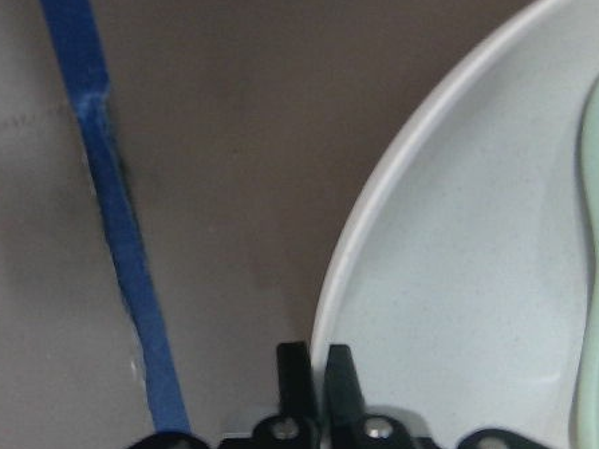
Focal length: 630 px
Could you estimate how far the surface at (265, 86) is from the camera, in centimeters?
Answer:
Depth: 15.7 cm.
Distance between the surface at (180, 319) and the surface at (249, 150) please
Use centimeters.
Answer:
~5.3 cm
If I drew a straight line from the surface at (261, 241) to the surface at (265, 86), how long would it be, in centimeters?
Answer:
My estimate is 4.3 cm.
